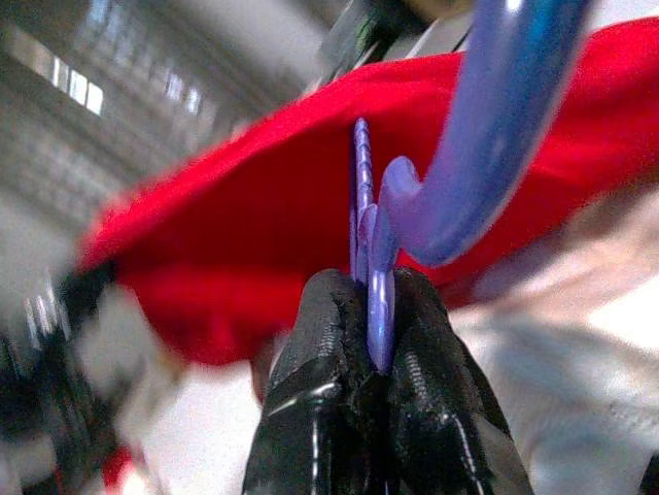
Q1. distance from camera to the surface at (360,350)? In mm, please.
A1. 64 mm, roughly.

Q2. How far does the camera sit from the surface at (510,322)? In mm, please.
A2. That's 195 mm.

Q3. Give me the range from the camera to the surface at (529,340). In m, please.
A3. Roughly 0.182 m.

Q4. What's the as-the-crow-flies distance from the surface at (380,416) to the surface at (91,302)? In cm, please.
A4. 21.9 cm or so.

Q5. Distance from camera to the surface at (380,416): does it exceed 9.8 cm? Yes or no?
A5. no

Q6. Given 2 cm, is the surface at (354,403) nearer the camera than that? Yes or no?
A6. no

